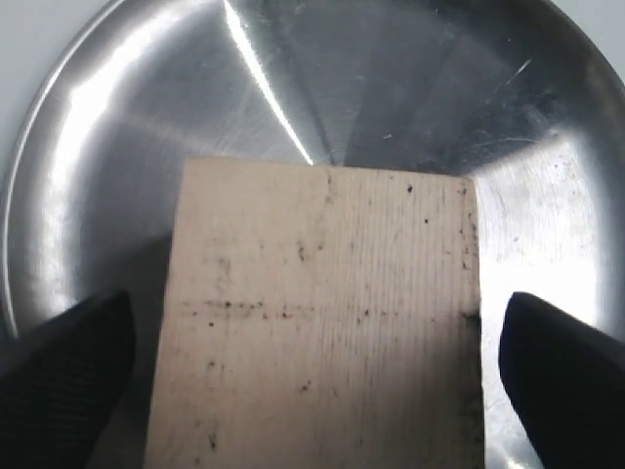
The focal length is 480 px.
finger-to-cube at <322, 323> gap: 0.8 centimetres
